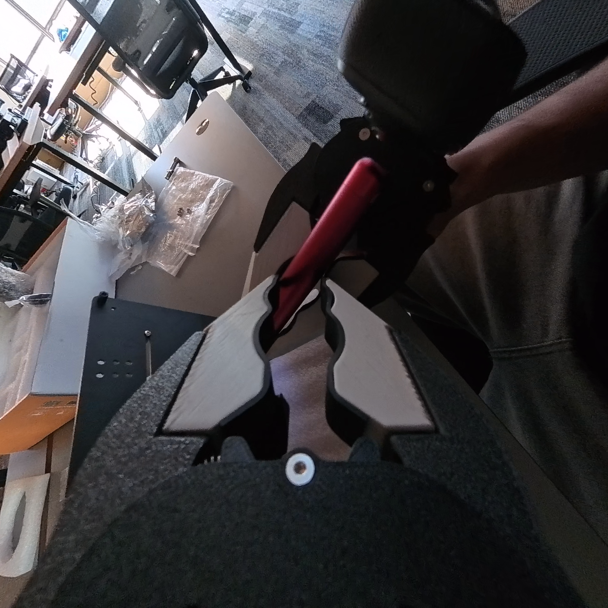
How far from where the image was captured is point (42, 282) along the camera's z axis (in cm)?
50.2

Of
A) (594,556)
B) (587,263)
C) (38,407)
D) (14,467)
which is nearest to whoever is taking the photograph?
(594,556)

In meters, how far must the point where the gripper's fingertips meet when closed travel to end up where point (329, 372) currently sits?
0.083

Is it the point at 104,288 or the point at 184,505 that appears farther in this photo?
the point at 104,288

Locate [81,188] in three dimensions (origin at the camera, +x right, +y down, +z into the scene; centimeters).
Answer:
(-299.7, -156.0, 343.7)

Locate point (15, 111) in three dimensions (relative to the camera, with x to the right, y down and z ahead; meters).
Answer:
(-2.169, -1.449, 1.921)

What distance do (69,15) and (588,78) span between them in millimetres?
6694

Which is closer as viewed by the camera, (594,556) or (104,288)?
(594,556)

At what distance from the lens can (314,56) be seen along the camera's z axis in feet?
5.270

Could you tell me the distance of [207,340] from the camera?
0.090 meters

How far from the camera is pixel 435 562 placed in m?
0.040

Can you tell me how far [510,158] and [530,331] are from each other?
0.562ft

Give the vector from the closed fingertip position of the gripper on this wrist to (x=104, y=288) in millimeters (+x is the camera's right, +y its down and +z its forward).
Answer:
(-358, -13, 304)

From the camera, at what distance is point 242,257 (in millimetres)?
322

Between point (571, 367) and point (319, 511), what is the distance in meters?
0.294

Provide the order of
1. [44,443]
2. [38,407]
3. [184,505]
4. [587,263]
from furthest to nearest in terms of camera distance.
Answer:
[44,443]
[38,407]
[587,263]
[184,505]

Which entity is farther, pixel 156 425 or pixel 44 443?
pixel 44 443

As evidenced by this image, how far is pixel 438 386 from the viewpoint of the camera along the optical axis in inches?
2.89

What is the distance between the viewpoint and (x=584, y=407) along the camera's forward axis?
215mm

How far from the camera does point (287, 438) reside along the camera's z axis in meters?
0.218

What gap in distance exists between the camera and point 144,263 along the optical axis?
44.9 cm

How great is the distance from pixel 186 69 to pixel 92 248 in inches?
76.97

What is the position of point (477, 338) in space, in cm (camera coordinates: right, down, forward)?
(22.9, 4.5, 33.6)

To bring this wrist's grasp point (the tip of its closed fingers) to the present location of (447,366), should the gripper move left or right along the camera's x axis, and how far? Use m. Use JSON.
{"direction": "right", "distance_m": 0.101}

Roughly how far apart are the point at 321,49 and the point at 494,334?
6.825 ft

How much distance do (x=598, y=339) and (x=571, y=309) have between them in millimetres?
31

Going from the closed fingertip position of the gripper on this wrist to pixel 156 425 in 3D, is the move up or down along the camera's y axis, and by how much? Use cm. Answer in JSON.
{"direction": "down", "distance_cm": 4.5}
